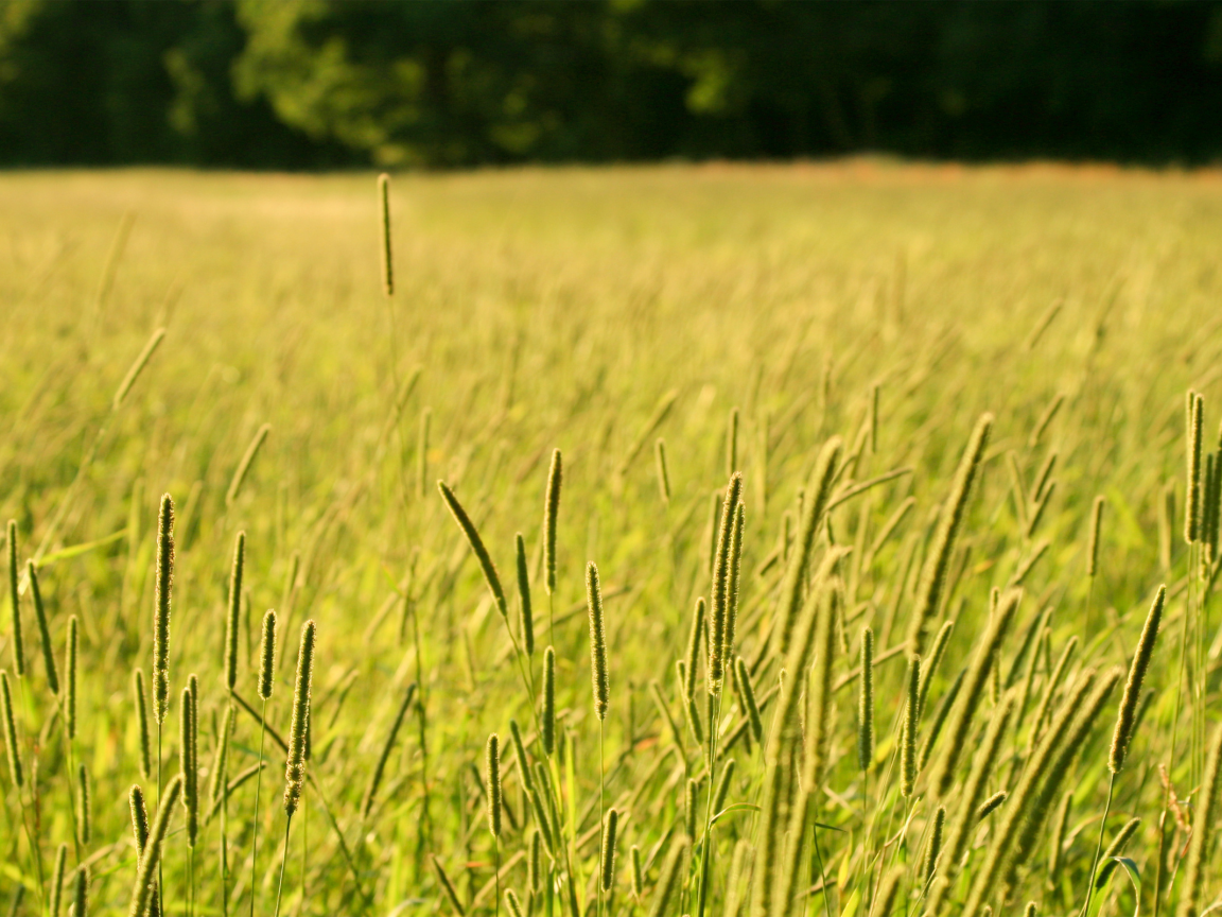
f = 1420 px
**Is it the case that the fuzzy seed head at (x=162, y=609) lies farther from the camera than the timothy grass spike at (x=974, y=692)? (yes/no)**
yes

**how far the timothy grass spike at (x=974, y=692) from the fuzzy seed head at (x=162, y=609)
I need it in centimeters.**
It's about 35.9 cm.

